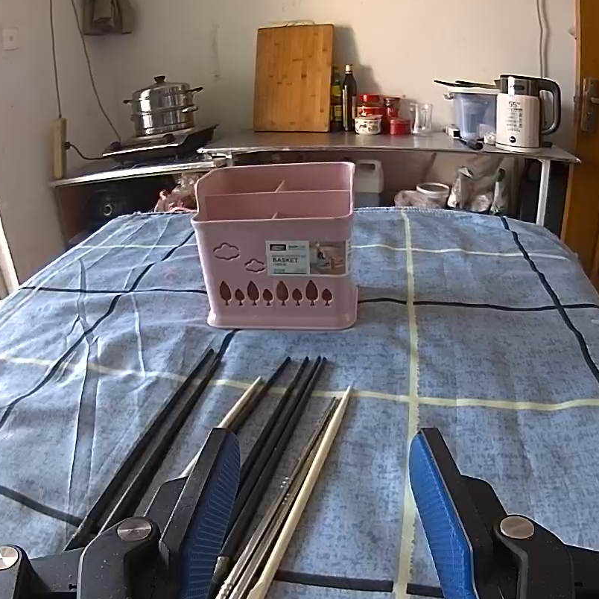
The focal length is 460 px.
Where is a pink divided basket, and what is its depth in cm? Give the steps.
Location: (272, 227)
Edges: (198, 248), (348, 245)
Span in the image = sqrt((348 - 198)**2 + (248 - 245)**2) = 150 px
Real span ~ 13.9 cm
Distance from the camera = focal length * real span / span in the image = 460 * 13.9 / 150 = 42.6 cm
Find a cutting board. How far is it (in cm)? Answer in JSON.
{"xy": [293, 62], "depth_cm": 155.9}
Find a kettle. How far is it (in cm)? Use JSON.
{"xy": [520, 106], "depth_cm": 115.5}
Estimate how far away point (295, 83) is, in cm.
159.0
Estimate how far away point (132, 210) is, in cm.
162.2
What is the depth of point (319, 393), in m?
0.355
